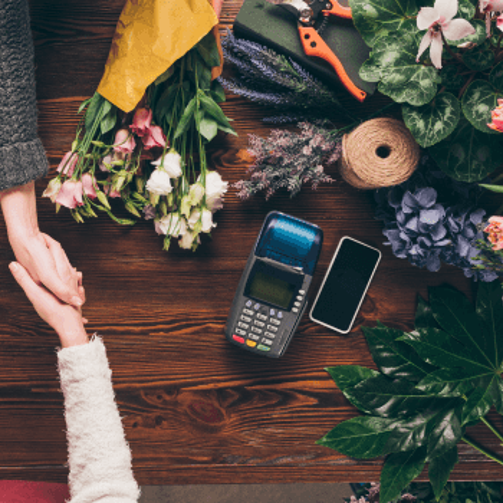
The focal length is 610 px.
Q: I'd like to know the width of the flower bouquet at column 153, row 153. Use a full sentence.
A: The width across the flower bouquet at column 153, row 153 works out to 22 centimeters.
Q: Figure out the length of the card payment terminal at column 275, row 285. Use a full sentence.
A: A ruler laid along the card payment terminal at column 275, row 285 would read about 19 centimeters.
Q: check: width of the ball of twine at column 378, row 154 < 5 centimeters?
A: no
Q: What's the actual width across the card payment terminal at column 275, row 285? Use a full sentence.
A: The card payment terminal at column 275, row 285 is approximately 10 centimeters in width.
Q: Could you tell me the width of the smartphone at column 345, row 285? Use a full sentence.
A: To grasp the smartphone at column 345, row 285, the gripper must open about 6 centimeters.
